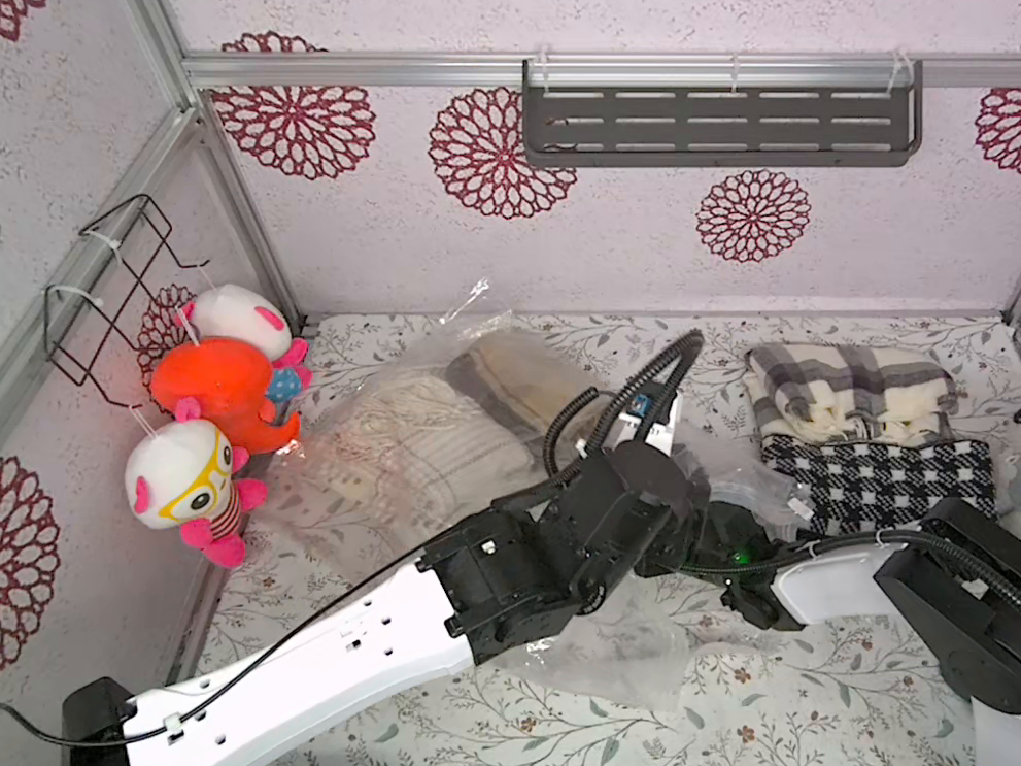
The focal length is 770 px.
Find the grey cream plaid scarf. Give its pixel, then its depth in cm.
(876, 395), 106.1 cm
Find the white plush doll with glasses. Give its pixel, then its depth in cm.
(178, 475), 80.1 cm
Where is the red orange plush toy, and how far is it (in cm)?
(229, 379), 90.1 cm
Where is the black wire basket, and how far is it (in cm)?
(120, 271), 80.6 cm
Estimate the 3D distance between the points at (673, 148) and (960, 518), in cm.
58.4
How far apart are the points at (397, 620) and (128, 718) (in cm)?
14.4
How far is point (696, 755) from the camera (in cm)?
82.3
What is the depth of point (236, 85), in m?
0.974
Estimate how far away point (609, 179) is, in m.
1.098
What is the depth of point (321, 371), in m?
1.167
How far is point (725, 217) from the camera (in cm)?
114.5
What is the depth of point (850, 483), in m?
0.966
